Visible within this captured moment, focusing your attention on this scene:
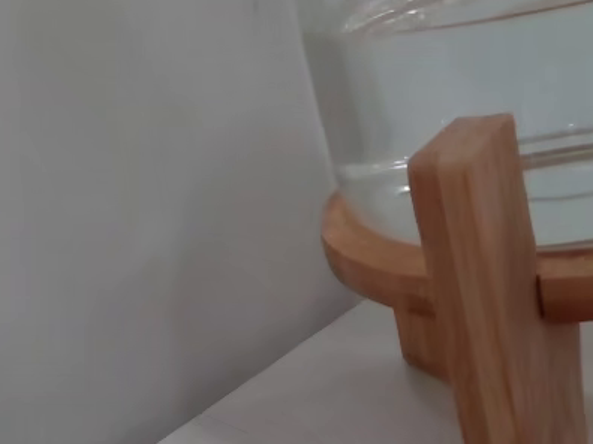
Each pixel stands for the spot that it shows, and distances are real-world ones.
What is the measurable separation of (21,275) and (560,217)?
0.664ft

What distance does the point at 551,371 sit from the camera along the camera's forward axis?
228 mm

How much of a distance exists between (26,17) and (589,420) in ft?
0.827

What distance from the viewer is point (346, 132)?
259mm

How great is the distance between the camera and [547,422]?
0.224 metres

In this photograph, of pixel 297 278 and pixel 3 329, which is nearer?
pixel 3 329

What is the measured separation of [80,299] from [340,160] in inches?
5.62

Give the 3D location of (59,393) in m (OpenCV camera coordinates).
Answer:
(-0.093, 0.068, 0.361)

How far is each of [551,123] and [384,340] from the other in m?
0.222

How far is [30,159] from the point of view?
33.8cm

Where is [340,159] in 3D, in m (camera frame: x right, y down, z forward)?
(0.013, -0.019, 0.272)

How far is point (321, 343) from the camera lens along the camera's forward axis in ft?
1.444

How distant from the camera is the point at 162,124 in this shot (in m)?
0.382

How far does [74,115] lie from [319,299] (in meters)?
0.174

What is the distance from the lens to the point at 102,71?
0.356m

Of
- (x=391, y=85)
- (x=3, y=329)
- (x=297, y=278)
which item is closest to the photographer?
(x=391, y=85)

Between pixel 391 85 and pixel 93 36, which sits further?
pixel 93 36

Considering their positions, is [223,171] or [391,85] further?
[223,171]

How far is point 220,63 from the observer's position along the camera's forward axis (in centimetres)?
40.2

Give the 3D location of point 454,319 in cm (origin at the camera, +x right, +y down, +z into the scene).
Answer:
(3.5, 2.1, 20.1)

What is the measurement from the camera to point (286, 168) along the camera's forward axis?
1.446 ft

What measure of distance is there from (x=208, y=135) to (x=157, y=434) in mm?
133

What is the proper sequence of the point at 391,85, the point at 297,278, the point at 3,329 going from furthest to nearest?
the point at 297,278
the point at 3,329
the point at 391,85
